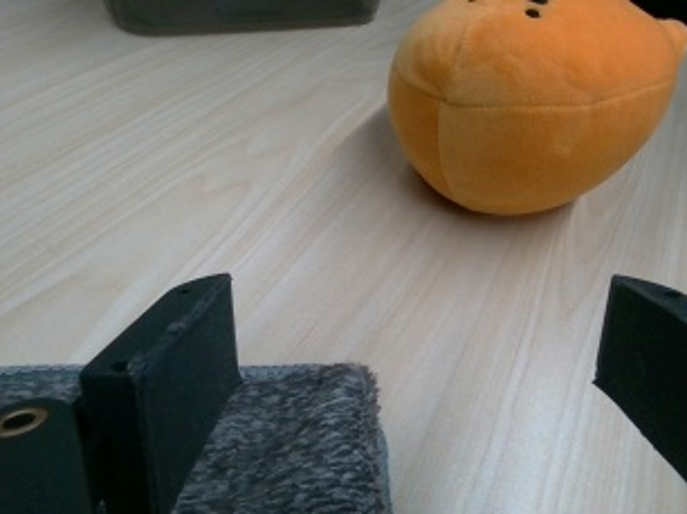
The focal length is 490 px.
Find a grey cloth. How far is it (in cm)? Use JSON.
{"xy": [284, 472], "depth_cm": 13.6}
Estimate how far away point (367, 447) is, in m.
0.141
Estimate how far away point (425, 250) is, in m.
0.236
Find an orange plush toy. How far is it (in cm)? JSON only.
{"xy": [533, 102], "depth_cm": 18.9}
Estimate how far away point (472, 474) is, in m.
0.169
